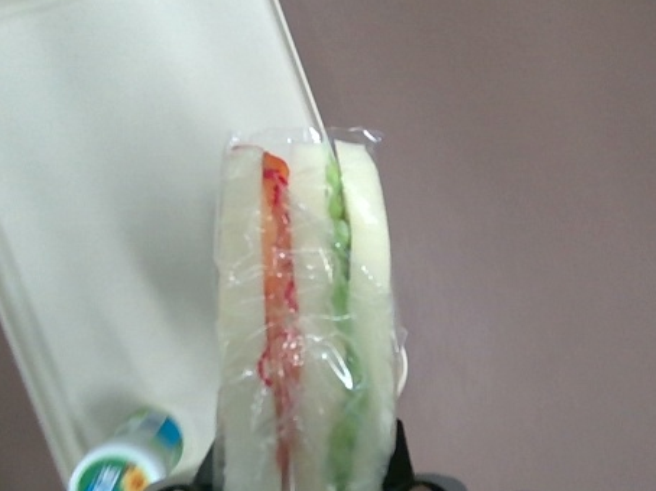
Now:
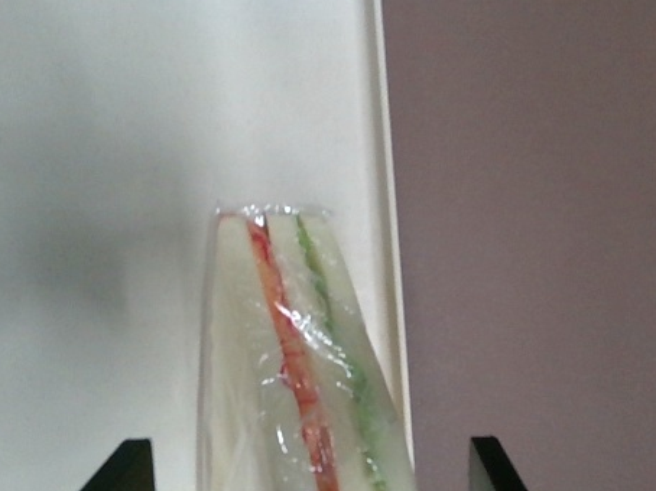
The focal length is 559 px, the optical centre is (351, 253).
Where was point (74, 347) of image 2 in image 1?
[165, 233]
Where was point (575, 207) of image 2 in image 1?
[433, 78]
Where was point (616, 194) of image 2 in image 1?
[459, 63]
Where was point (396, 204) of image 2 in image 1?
[320, 108]
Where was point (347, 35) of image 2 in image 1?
[263, 20]
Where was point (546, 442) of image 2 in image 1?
[456, 227]
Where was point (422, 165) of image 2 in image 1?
[329, 81]
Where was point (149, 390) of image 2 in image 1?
[210, 247]
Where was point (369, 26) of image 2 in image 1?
[274, 11]
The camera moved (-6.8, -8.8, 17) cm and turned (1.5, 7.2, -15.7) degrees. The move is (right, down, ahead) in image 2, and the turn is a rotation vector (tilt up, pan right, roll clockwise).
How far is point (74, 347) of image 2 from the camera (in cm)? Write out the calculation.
Match in image 1: (165, 233)
Lens distortion: small
Corrected for the turn = (165, 233) rotated by (-1.5, -7.2, 15.7) degrees = (96, 185)
Disparity in y = 185 - 347 = -162 px
Pixels from centre = 185 - 253 = -68 px
Depth = (focal length × move down - pixels from centre × move ahead) / disparity = (559 × (-8.8) - (-68) × 17) / (-162) = (-4919.2 - (-1156)) / (-162) = -3763.2 / (-162) = 23.2 cm
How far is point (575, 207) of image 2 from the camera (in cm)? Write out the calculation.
Match in image 1: (433, 78)
Lens distortion: small
Corrected for the turn = (433, 78) rotated by (-1.5, -7.2, 15.7) degrees = (404, 115)
Disparity in x = 404 - 575 = -171 px
Pixels from centre = 404 - 351 = 53 px
Depth = (focal length × move right - pixels from centre × move ahead) / disparity = (559 × (-6.8) - 53 × 17) / (-171) = (-3801.2 - 901) / (-171) = -4702.2 / (-171) = 27.5 cm
